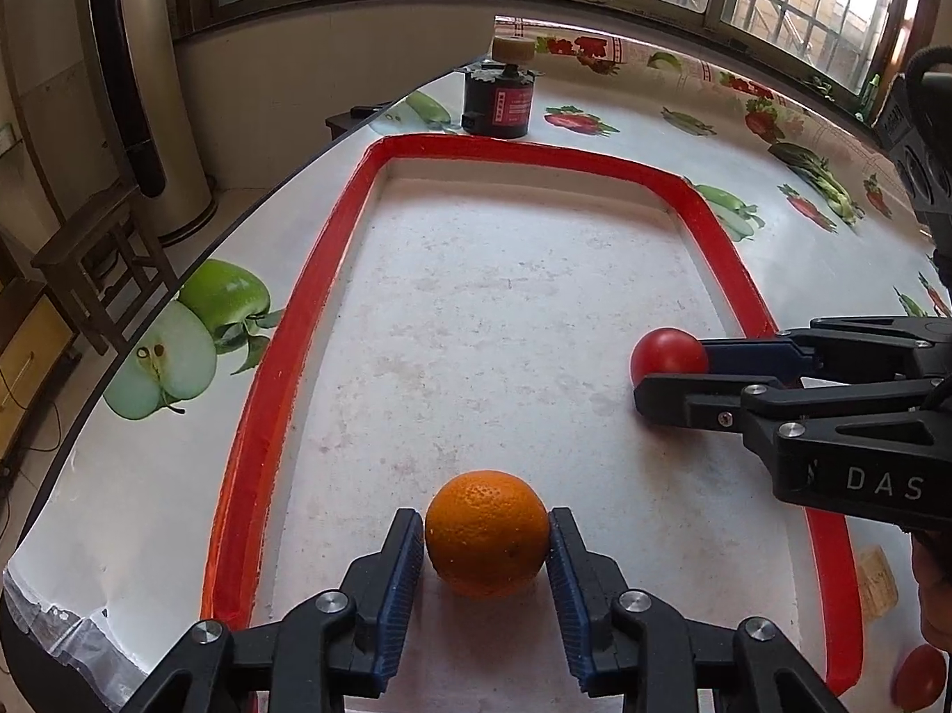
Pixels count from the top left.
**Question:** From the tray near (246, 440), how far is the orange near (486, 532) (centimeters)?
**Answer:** About 7.5 cm.

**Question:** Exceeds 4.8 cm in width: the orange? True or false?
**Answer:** False.

